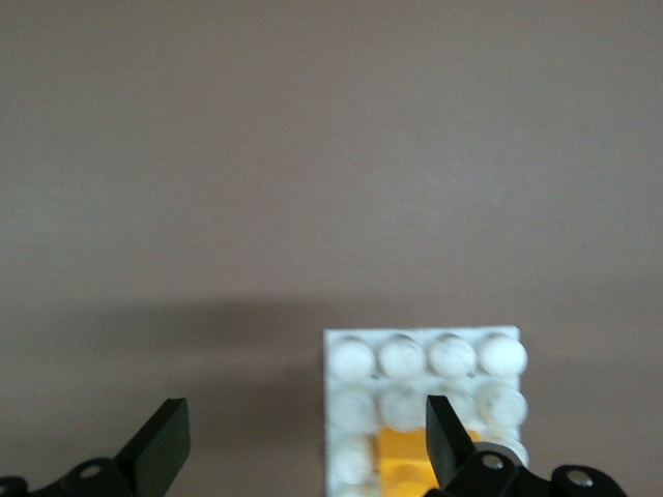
Which object has the greater depth, the yellow block at (402, 456) or the spot at pixel (520, 380)? Answer: Probably the spot at pixel (520, 380).
Estimate the camera's range to the spot at pixel (195, 387). Answer: About 26.6 cm.
Quick one: depth of the spot at pixel (282, 442)? Answer: That's 26.8 cm.
Is the spot at pixel (339, 241) less than 15 cm away from where the picture was taken? Answer: Nope.
What distance is the spot at pixel (500, 207) from the camera at? Answer: 26.9 cm.
How far does the spot at pixel (308, 59) lie from the point of view of this shot? Answer: I'd estimate 26.6 cm.
what is distance of the spot at pixel (488, 148) to the camera Answer: It's 26.9 cm away.
I want to know how far the yellow block at (402, 456) is from the spot at pixel (520, 380). Answer: My estimate is 10.0 cm.
